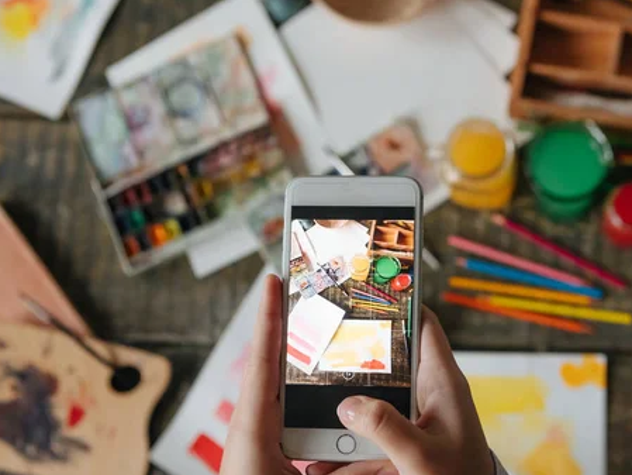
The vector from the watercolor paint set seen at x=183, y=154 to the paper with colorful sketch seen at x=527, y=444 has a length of 0.479 meters.
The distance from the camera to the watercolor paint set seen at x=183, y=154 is 1.133 meters.
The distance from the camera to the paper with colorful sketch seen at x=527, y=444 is 1.084 meters.
